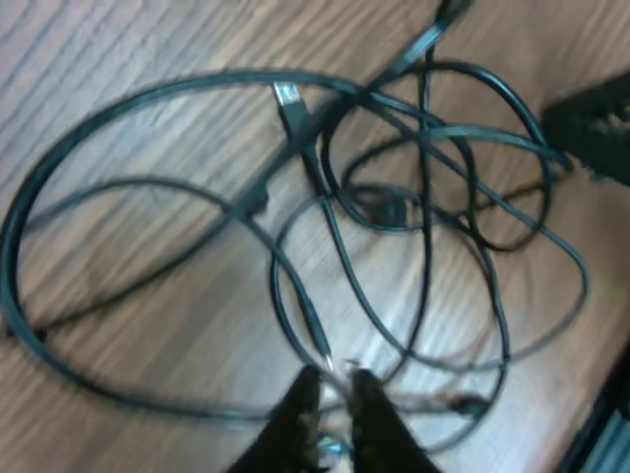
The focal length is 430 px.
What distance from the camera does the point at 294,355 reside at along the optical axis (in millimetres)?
248

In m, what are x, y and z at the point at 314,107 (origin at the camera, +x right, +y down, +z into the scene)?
(0.000, -0.073, 0.240)

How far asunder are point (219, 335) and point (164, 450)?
0.218 ft

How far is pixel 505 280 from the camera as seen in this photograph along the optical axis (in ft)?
0.945

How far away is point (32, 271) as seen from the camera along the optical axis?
0.208 m

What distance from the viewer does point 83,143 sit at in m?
0.210

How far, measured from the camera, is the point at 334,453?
0.256 meters

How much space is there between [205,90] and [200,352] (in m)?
0.138

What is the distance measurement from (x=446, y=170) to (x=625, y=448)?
0.262 meters

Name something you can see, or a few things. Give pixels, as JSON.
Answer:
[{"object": "cables", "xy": [373, 204]}]

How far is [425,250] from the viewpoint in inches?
10.54

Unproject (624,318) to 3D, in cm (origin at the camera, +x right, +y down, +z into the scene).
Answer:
(25.0, 6.6, 32.7)

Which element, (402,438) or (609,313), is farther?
(609,313)

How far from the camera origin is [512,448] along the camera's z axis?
0.303 m

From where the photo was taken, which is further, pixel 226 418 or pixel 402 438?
pixel 226 418

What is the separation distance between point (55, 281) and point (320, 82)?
16.9 centimetres

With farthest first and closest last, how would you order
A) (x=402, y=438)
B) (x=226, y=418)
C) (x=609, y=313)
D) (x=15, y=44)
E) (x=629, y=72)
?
1. (x=609, y=313)
2. (x=226, y=418)
3. (x=15, y=44)
4. (x=629, y=72)
5. (x=402, y=438)

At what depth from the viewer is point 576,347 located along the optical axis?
0.314 meters
